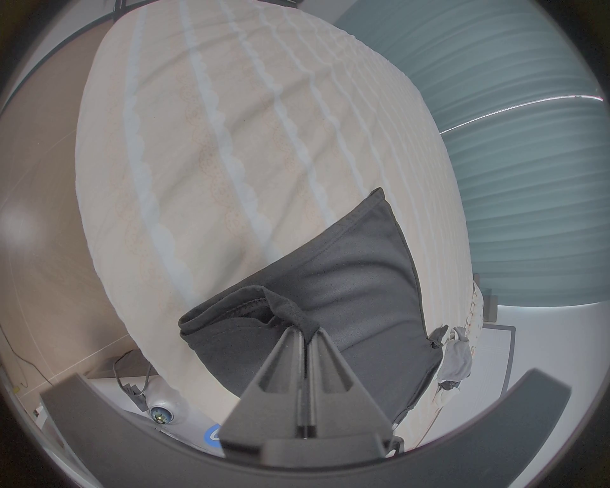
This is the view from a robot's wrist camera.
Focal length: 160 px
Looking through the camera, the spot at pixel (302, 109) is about 16.9 cm away.
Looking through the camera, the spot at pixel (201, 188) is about 11.5 cm away.
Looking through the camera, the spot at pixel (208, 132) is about 11.5 cm away.
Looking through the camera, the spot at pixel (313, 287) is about 15.8 cm away.
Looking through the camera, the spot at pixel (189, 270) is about 10.8 cm away.
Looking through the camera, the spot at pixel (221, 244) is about 12.2 cm away.
